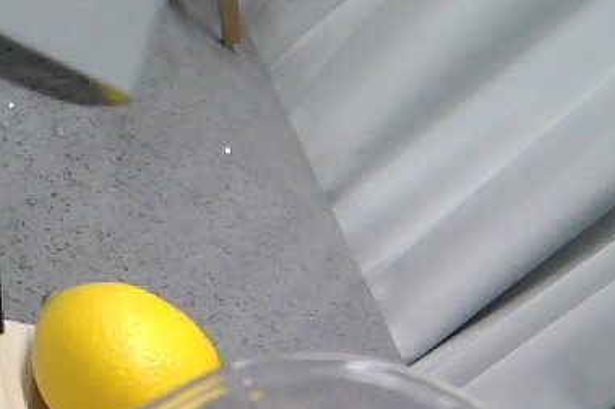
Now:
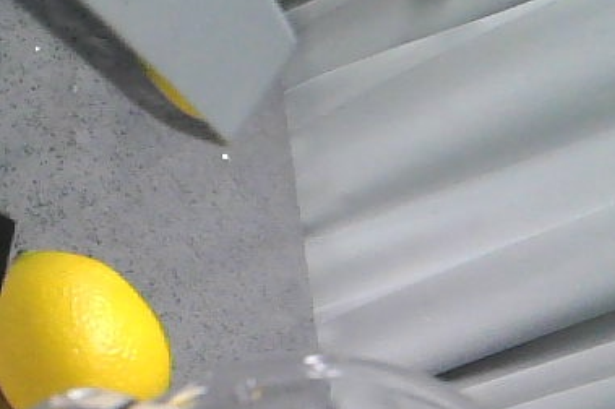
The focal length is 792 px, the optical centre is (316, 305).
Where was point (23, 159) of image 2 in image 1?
[29, 212]
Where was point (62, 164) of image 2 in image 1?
[68, 206]
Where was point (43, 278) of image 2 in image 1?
[72, 313]
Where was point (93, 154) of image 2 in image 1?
[96, 187]
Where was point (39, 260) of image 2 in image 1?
[64, 298]
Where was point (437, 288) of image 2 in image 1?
[474, 209]
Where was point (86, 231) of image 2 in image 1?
[111, 261]
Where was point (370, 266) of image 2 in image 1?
[403, 211]
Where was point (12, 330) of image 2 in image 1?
[57, 371]
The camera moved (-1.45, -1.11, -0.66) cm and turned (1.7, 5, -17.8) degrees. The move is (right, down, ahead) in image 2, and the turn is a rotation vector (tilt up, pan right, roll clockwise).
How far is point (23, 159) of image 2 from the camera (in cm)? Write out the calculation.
Match in image 1: (29, 212)
Lens distortion: small
With the camera's turn undone = (29, 212) rotated by (-1.7, -5, 17.8) degrees = (-9, 136)
Parallax in x = -9 - 23 = -32 px
Pixels from centre = -9 - 316 = -325 px
Depth = (focal length × move right - pixels from centre × move ahead) / parallax = (792 × (-1.45) - (-325) × (-0.66)) / (-32) = (-1148.4 - 214.5) / (-32) = -1362.9 / (-32) = 42.6 cm
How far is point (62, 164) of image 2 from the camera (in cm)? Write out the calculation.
Match in image 1: (68, 206)
Lens distortion: small
With the camera's turn undone = (68, 206) rotated by (-1.7, -5, 17.8) degrees = (32, 143)
Parallax in x = 32 - 62 = -30 px
Pixels from centre = 32 - 316 = -284 px
Depth = (focal length × move right - pixels from centre × move ahead) / parallax = (792 × (-1.45) - (-284) × (-0.66)) / (-30) = (-1148.4 - 187.44) / (-30) = -1335.84 / (-30) = 44.5 cm
